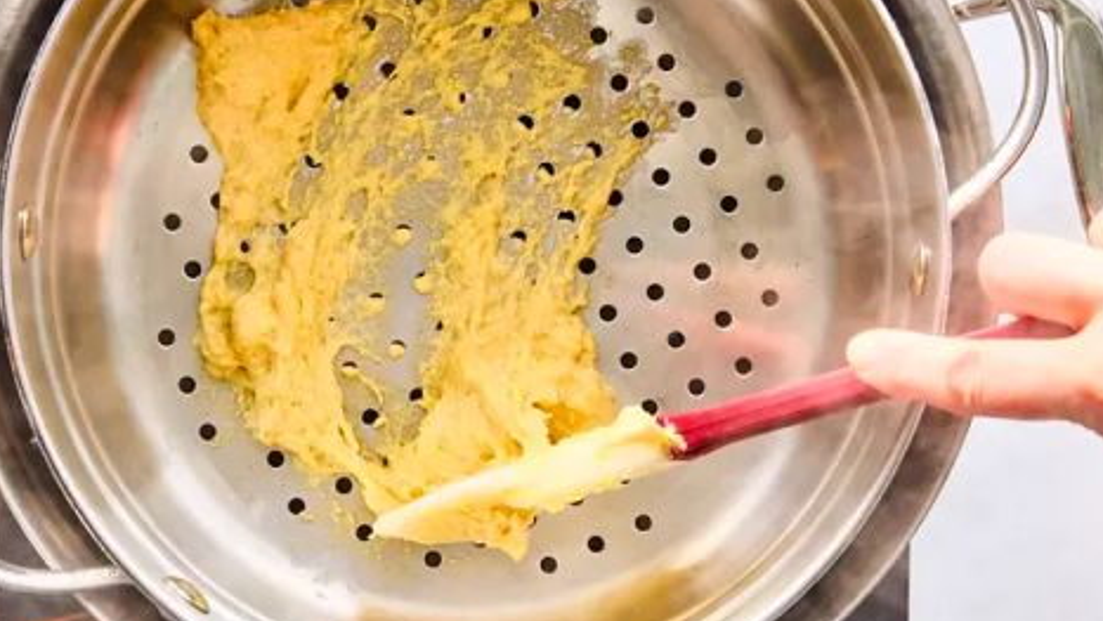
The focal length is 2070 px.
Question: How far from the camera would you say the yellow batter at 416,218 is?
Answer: 66.4 centimetres

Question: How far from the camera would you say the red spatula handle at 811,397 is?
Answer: 59.9 centimetres

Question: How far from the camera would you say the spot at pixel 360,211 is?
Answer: 66.2 centimetres

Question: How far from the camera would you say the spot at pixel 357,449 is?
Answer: 66.6 centimetres

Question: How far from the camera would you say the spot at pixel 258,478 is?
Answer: 67.2 centimetres

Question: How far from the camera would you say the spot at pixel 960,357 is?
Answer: 53.8 centimetres

